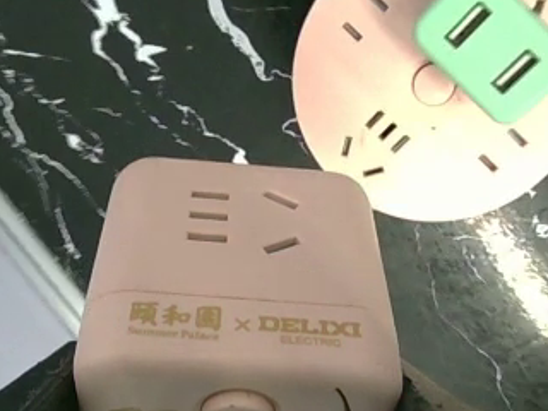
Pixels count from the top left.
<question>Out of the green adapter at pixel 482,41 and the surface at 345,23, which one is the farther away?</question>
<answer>My answer is the surface at 345,23.</answer>
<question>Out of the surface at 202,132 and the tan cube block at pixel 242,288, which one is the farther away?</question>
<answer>My answer is the surface at 202,132.</answer>
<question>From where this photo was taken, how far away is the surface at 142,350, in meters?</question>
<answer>The camera is 0.104 m from the surface at 142,350.</answer>
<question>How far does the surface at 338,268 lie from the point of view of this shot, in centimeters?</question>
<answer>The camera is 12.3 cm from the surface at 338,268.</answer>
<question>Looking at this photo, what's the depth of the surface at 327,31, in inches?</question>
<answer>9.4 in from the camera.</answer>
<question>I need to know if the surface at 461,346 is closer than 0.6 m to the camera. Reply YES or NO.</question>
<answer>YES</answer>
